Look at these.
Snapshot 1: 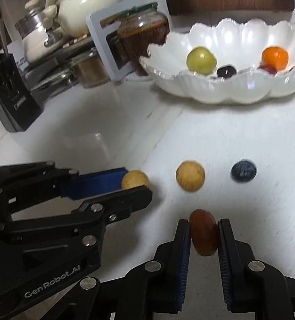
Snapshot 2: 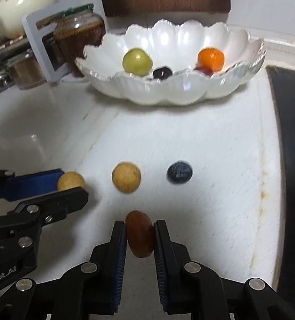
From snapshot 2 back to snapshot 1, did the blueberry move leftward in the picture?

no

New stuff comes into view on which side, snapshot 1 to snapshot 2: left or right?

right

